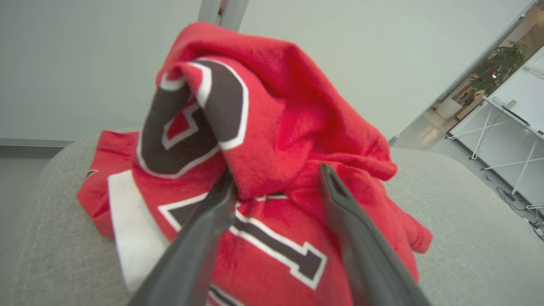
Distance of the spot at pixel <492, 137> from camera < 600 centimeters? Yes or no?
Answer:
Yes
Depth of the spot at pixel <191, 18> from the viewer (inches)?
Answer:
About 15.0 inches
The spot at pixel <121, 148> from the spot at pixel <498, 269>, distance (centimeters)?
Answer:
About 50.9 centimeters
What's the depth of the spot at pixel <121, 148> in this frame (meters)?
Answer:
About 0.173 meters
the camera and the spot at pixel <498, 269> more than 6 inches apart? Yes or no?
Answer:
Yes
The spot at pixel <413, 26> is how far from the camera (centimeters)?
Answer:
About 57.6 centimeters
